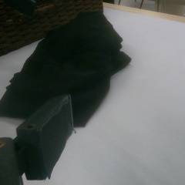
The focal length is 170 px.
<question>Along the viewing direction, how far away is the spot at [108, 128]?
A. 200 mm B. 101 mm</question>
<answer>A</answer>
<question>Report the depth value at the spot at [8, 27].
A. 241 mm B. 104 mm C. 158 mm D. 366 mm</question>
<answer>D</answer>
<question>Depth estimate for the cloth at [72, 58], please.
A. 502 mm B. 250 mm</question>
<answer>B</answer>
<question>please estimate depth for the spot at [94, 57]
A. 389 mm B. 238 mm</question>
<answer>B</answer>
